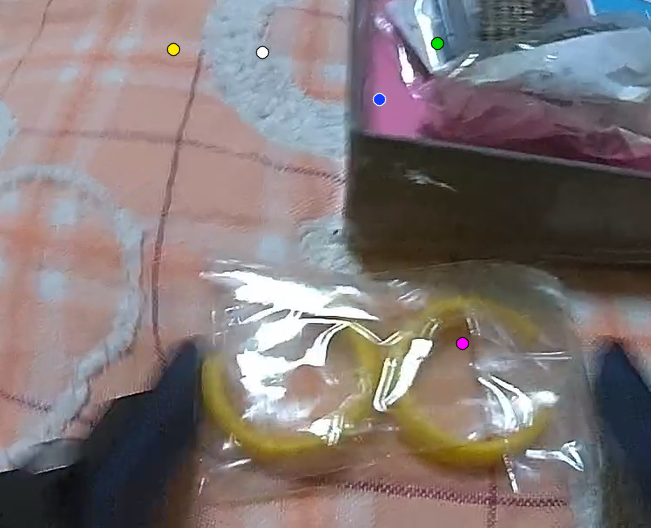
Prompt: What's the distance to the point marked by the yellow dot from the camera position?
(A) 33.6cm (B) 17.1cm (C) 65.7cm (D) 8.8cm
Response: B

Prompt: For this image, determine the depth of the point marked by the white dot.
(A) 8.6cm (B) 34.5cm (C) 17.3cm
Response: C

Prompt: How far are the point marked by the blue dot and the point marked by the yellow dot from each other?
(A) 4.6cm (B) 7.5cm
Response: B

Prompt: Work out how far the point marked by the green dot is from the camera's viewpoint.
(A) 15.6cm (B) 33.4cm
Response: A

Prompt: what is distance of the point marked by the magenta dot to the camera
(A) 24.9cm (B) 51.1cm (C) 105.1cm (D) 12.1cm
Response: D

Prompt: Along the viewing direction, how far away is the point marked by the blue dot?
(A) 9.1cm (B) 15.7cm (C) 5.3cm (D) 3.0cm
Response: B

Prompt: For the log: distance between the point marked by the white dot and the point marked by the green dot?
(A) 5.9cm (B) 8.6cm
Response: A

